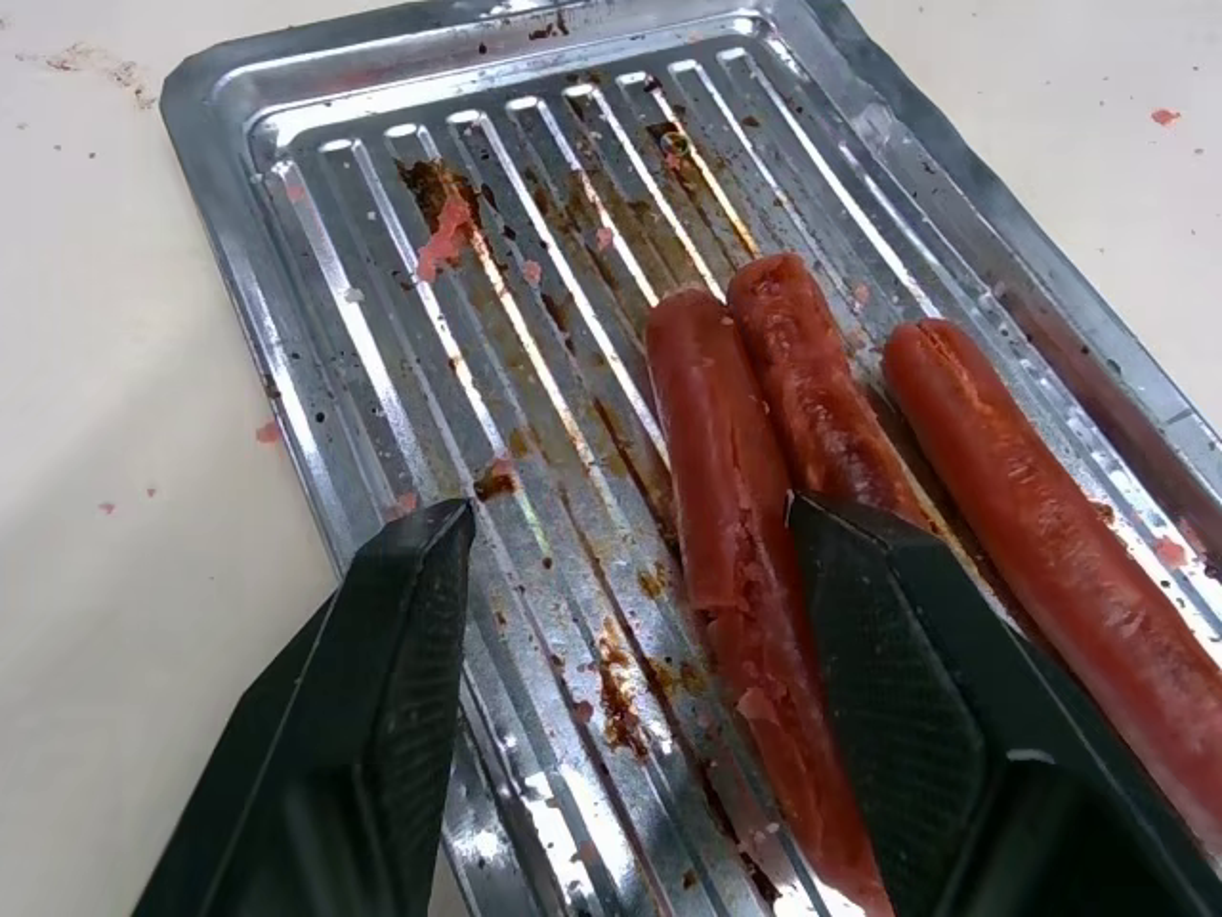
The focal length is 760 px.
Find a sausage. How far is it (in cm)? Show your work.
Pixel: (736, 554)
Opposite edges: (679, 293), (820, 878)
Span in the image = sqrt((820 - 679)^2 + (878 - 293)^2) = 602 px
Actual span: about 9.3 cm
Distance from the camera = focal length * actual span / span in the image = 760 * 9.3 / 602 = 11.7 cm
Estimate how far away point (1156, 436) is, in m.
0.134
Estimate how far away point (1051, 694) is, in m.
0.061
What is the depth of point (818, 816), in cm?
9.9
